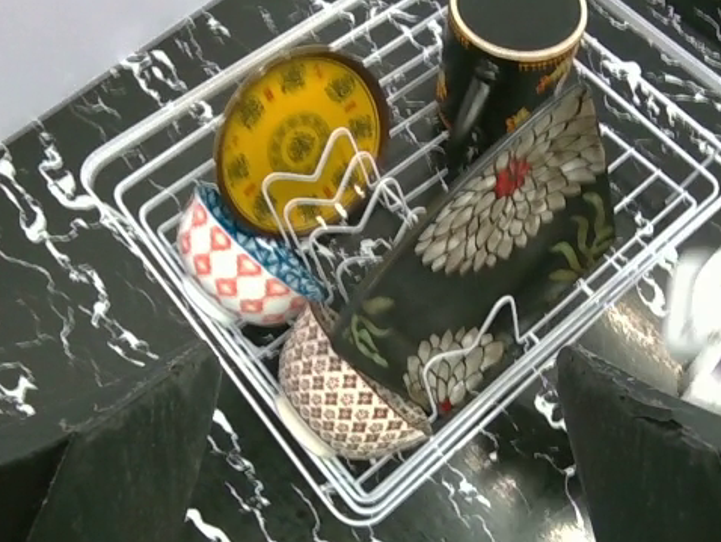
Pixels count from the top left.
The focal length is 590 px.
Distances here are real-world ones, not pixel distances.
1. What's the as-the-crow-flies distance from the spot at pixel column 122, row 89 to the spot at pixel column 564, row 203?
43.4 cm
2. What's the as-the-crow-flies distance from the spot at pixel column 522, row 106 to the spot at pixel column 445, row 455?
27.3 cm
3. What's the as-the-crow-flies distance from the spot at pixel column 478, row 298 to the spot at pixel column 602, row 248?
11.3 cm
